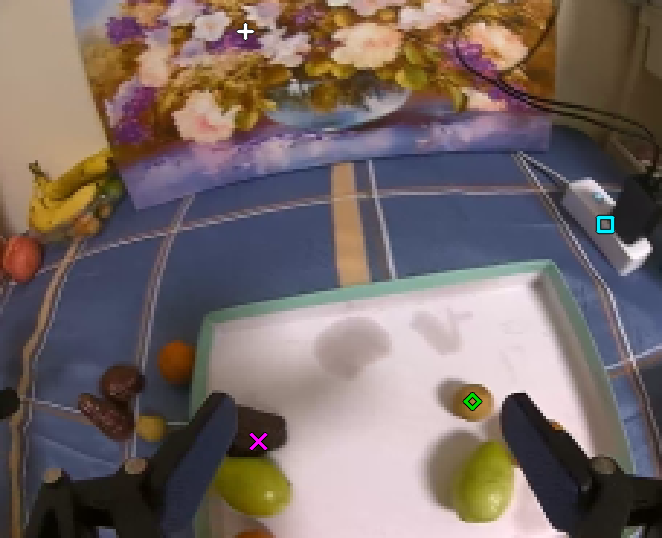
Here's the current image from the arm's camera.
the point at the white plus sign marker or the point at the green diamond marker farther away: the point at the white plus sign marker
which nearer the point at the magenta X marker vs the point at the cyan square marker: the point at the magenta X marker
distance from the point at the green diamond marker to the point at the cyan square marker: 241 mm
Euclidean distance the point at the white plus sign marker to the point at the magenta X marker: 392 mm
